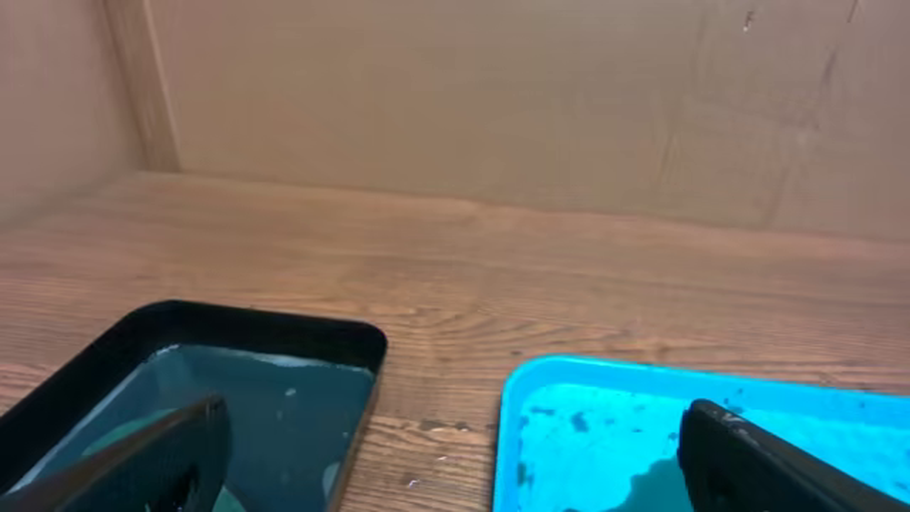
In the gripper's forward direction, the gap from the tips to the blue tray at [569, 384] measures 18.5 centimeters.
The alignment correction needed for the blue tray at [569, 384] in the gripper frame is 8.0 centimeters to the right and 15.4 centimeters down.
